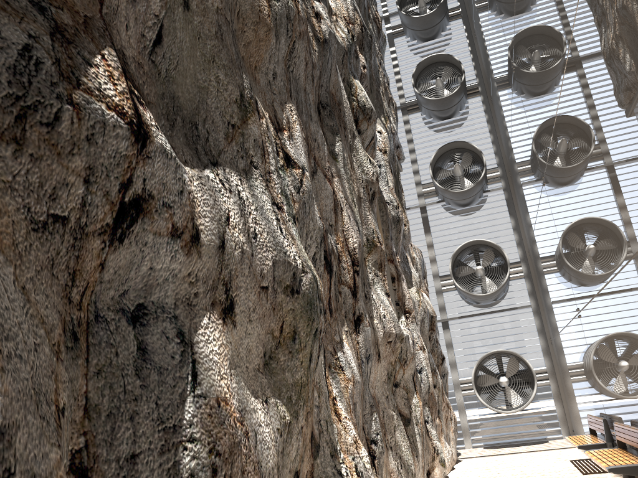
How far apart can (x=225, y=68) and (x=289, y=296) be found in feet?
5.22

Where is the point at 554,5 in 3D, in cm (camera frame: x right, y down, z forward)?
(284, -282, 667)

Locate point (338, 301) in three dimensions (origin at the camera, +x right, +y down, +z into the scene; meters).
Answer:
(0.20, 0.64, 5.61)

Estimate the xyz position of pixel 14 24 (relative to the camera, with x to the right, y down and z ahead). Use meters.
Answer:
(-1.08, -0.76, 1.96)

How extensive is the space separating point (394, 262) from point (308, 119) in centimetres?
463

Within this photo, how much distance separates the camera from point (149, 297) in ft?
8.29

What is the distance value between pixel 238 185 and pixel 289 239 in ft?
1.85

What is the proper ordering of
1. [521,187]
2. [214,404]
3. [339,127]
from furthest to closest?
[521,187], [339,127], [214,404]

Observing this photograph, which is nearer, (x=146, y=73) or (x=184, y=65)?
(x=146, y=73)

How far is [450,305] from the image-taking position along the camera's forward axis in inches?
651

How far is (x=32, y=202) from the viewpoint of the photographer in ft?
6.01

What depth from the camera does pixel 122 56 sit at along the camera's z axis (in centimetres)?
254

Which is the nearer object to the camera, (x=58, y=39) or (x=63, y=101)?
(x=63, y=101)

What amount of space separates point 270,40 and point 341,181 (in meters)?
2.26

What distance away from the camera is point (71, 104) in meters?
2.00

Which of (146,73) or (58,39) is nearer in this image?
(58,39)

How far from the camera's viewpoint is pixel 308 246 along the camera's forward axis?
15.8 feet

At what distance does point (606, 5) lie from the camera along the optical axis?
479 cm

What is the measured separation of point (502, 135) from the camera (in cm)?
1641

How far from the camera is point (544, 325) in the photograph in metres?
15.4

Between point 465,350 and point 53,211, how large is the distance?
50.8 ft

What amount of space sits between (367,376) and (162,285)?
12.9ft

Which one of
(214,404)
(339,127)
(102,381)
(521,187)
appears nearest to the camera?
(102,381)
